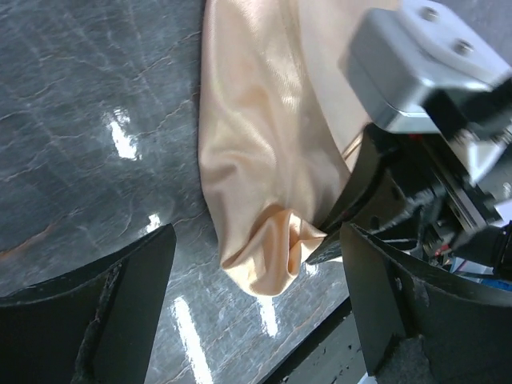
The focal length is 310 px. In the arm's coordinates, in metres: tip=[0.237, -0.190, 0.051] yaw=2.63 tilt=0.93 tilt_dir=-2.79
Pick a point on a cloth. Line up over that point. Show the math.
Cloth: at (273, 167)
Where the gripper would land: (214, 215)
Offset right in the picture ≈ 0.046 m
Offset up in the picture ≈ 0.022 m
Picture right, in the arm's axes = (cos(yaw), sin(yaw)) = (cos(2.63), sin(2.63)) = (-0.872, 0.490)
Picture up, in the arm's axes = (-sin(yaw), cos(yaw)) = (-0.490, -0.872)
Move = offset right × picture right + offset up × picture up = 0.046 × (-0.872, 0.490) + 0.022 × (-0.490, -0.872) = (-0.051, 0.003) m
Goal = tip + move = (0.237, -0.190) + (-0.051, 0.003) = (0.186, -0.187) m
Distance to move = √((-0.051)² + 0.003²) = 0.051 m
Lined up already (within 0.02 m)? 0.051 ≥ 0.02, so no
